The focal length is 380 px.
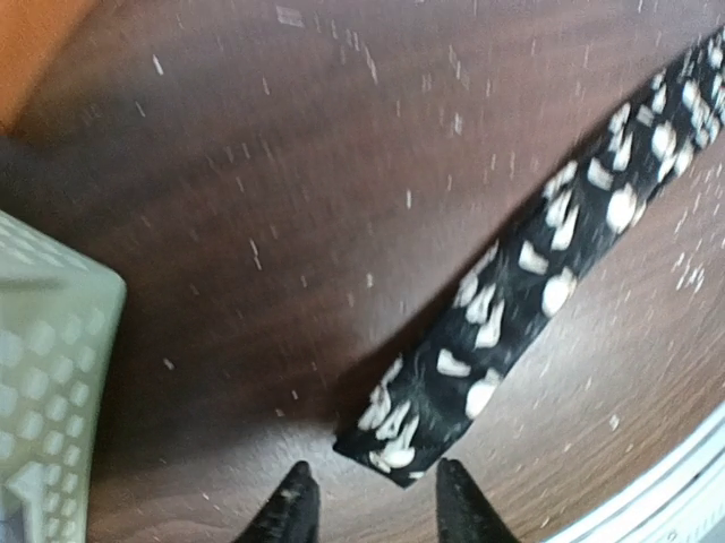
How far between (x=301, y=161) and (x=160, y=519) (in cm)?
17.1

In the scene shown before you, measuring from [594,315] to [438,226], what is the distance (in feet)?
0.285

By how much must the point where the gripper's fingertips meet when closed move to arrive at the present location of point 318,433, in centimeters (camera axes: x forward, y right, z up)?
(4.9, -2.3, -0.8)

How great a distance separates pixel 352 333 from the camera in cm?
14.3

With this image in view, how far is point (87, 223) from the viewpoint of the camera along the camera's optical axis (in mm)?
126

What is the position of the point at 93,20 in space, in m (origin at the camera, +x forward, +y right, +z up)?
(0.120, -0.136, 0.127)

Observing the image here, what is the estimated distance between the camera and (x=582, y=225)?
141mm

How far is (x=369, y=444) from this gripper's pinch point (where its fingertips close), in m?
0.046

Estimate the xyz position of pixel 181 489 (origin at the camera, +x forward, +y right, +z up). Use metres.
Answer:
(0.135, -0.083, -0.090)

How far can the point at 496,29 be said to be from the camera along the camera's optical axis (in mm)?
147

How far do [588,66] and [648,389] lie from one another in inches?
6.91

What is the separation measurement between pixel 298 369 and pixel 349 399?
0.076ft

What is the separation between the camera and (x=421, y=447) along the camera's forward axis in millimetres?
137

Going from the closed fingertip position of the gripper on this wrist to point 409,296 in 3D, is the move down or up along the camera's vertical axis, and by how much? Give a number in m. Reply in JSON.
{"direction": "up", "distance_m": 0.047}

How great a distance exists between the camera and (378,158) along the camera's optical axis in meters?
0.142

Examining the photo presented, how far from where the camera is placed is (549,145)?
0.152m

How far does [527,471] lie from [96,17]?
11.95 inches

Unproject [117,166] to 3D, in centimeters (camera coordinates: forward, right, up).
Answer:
(12.7, -10.5, 4.7)

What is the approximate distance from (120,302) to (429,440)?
0.132m

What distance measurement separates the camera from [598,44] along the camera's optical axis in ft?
0.508

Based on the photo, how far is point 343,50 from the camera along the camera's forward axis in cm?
13.8

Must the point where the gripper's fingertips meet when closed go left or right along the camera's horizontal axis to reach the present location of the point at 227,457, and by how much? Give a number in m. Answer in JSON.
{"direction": "left", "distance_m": 0.061}
